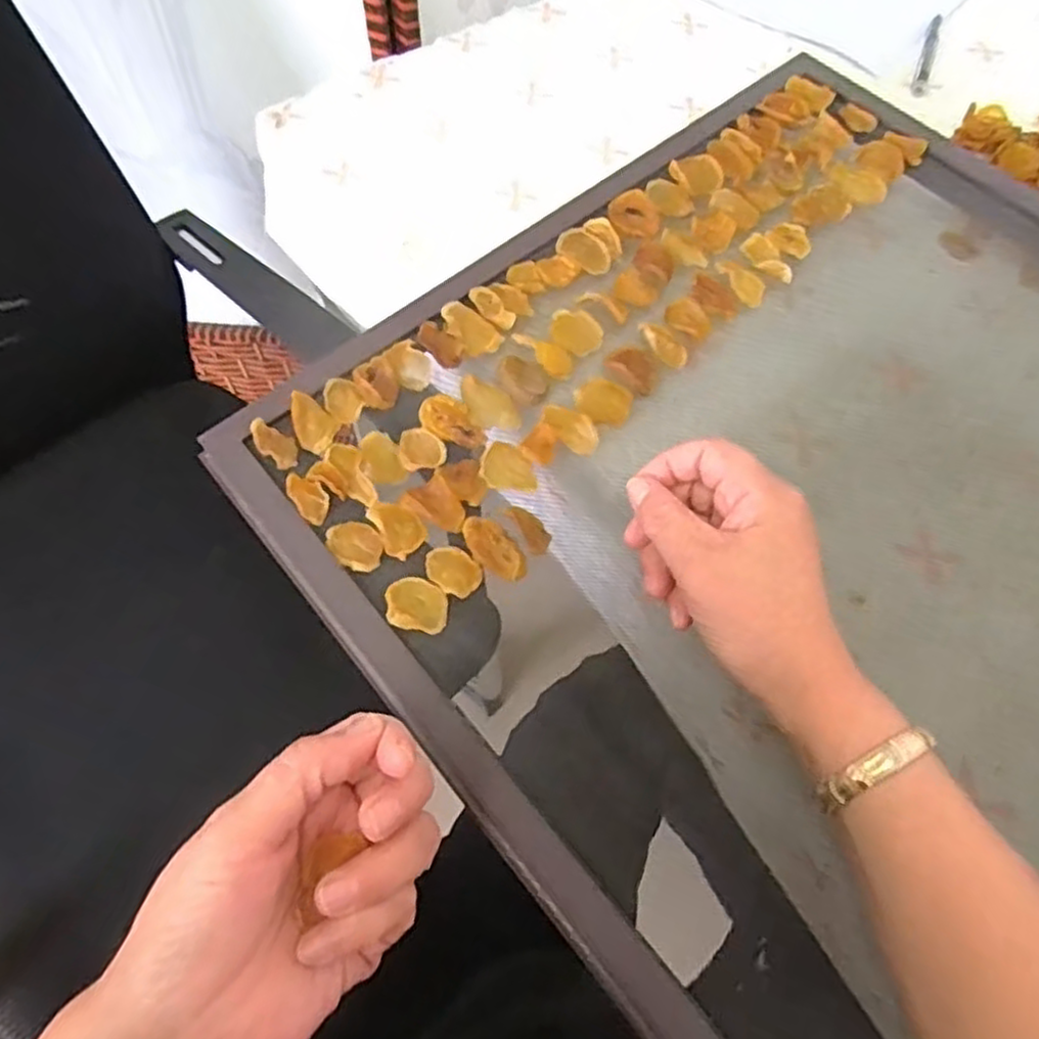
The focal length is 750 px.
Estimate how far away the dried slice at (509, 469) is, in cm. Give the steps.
Edge pixels: (480, 467), (533, 467)
True size: about 2.8 cm
Size in pixels = 533 - 480 = 53 px
Distance from the camera = focal length * true size / size in pixels = 750 * 2.8 / 53 = 39.6 cm
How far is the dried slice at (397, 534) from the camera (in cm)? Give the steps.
Edge pixels: (377, 503), (414, 552)
True size: about 3.1 cm
Size in pixels = sqrt((414 - 377)^2 + (552 - 503)^2) = 61 px
Distance from the camera = focal length * true size / size in pixels = 750 * 3.1 / 61 = 38.1 cm
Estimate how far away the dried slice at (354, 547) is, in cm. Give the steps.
Edge pixels: (326, 545), (383, 545)
True size: about 2.9 cm
Size in pixels = 383 - 326 = 57 px
Distance from the camera = focal length * true size / size in pixels = 750 * 2.9 / 57 = 38.2 cm
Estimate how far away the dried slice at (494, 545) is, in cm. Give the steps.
Edge pixels: (467, 519), (521, 578)
True size: about 4.0 cm
Size in pixels = sqrt((521 - 467)^2 + (578 - 519)^2) = 80 px
Distance from the camera = focal length * true size / size in pixels = 750 * 4.0 / 80 = 37.5 cm
